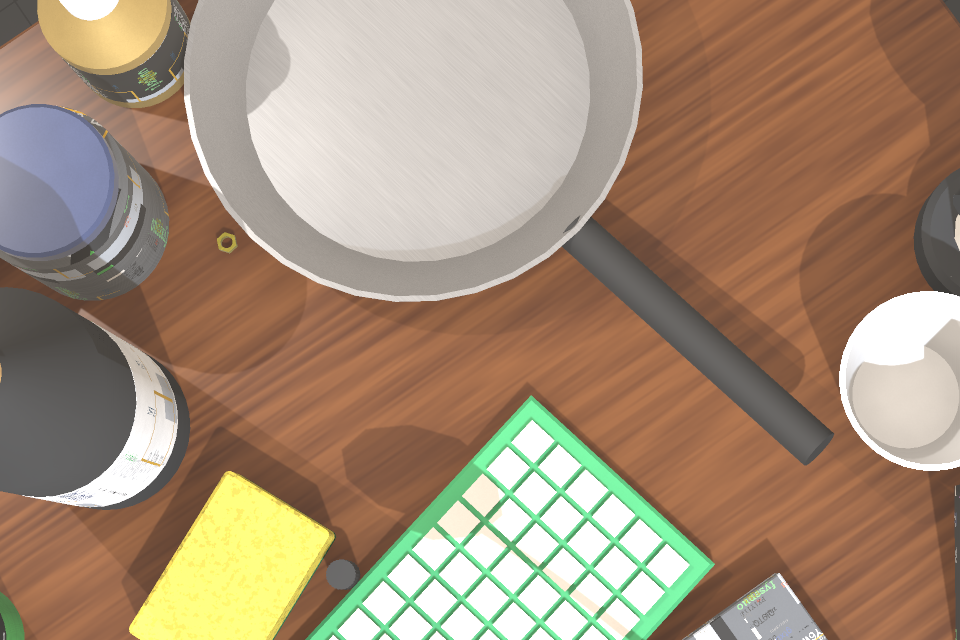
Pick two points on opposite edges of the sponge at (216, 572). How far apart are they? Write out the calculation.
Actual size ≈ 6.6 cm
Edge pixels: (178, 549), (287, 616)
Size in the image = √((287 - 178)² + (616 - 549)²) = 128 px
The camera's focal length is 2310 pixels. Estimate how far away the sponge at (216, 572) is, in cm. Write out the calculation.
Distance = focal length · actual size / size in the image = 2310 · 6.6 / 128 = 119.1 cm
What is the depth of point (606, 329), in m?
1.227
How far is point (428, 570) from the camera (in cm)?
120.2
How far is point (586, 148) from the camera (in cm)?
122.8
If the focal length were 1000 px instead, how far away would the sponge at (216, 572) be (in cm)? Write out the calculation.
Distance = focal length · actual size / size in the image = 1000 · 6.6 / 128 = 51.6 cm
